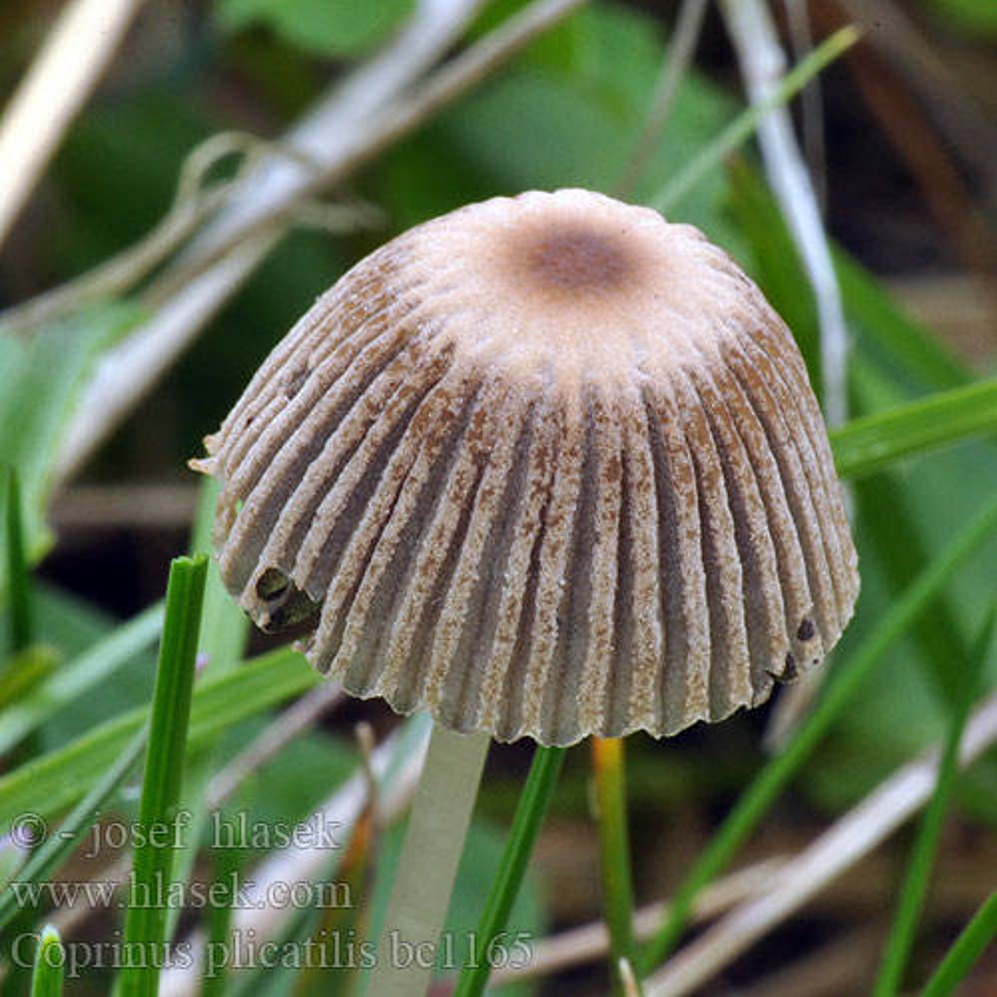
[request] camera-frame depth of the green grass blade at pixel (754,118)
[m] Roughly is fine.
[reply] 0.09 m
